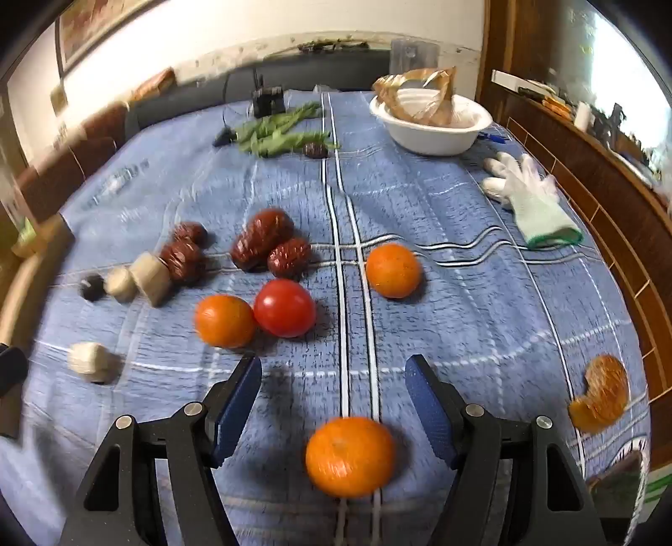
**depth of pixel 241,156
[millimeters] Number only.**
277

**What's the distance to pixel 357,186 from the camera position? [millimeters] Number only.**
220

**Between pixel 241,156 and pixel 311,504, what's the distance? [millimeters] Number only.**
340

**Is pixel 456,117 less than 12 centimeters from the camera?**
no

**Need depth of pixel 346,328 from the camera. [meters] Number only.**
0.141

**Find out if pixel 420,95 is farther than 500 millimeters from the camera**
no

